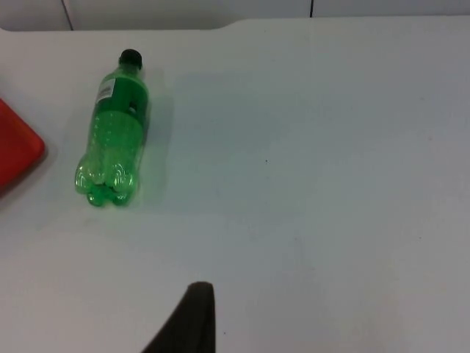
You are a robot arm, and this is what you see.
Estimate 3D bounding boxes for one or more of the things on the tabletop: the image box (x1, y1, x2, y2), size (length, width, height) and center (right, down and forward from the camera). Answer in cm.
green plastic bottle: [75, 49, 148, 206], [23.1, 5.8, 6.3], [-13.2, -6.8, 53.9] cm

